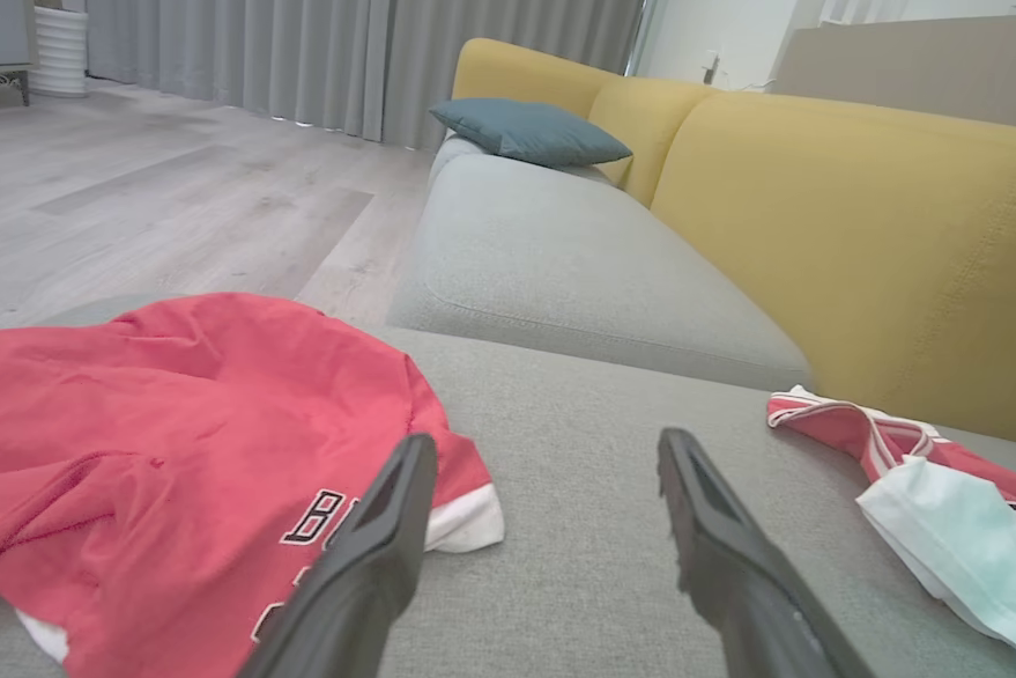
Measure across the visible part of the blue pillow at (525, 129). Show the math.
Actual size ≈ 64.3 cm
Edges: (431, 108), (631, 154)
Size in the image = √((631 - 431)² + (154 - 108)²) = 205 px
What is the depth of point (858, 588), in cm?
29.7
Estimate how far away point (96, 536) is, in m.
0.202
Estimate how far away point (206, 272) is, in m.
1.299
